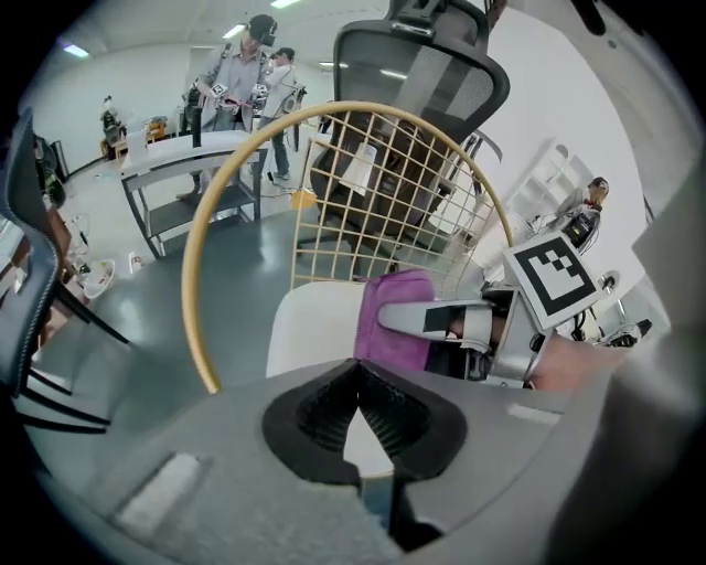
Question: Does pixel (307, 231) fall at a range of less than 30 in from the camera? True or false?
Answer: false

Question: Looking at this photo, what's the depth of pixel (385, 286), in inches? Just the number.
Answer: 7.7

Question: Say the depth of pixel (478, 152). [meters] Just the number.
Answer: 0.835

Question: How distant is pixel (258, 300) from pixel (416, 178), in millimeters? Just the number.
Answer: 776

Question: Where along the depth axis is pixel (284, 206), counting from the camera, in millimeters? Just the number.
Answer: 1539

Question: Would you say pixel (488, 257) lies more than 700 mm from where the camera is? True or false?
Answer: true

